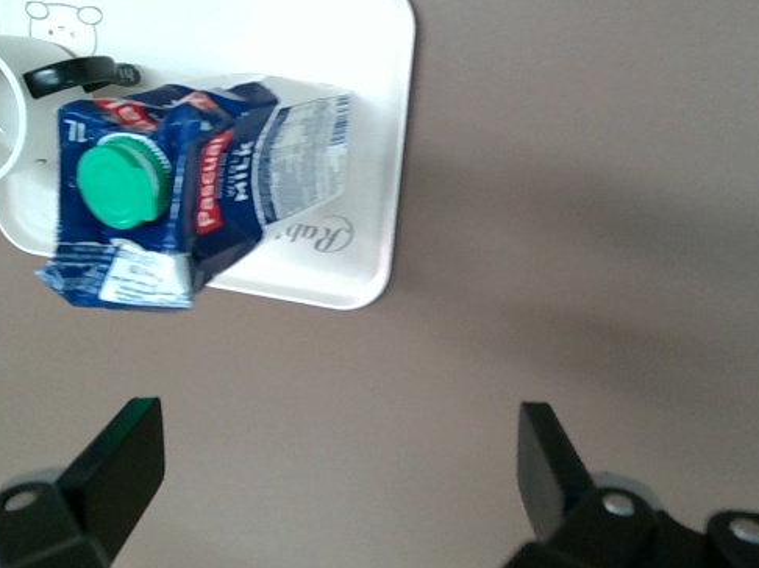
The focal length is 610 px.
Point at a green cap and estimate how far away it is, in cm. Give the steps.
Position in the image: (124, 175)
Opposite edges: (77, 182), (169, 182)
Apparent size = 169 − 77 = 92 px
Actual size ≈ 3.3 cm
Depth = focal length × actual size ÷ apparent size = 610 × 3.3 ÷ 92 = 21.9 cm
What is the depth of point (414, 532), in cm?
45.7
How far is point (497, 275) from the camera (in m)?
0.40
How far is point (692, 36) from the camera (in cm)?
34.1
